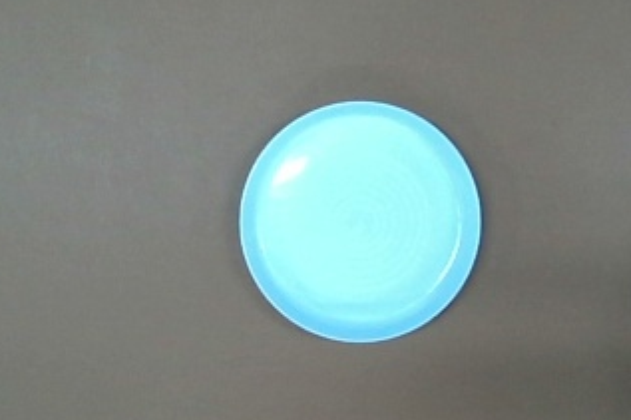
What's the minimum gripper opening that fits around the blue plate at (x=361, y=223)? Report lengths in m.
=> About 0.185m
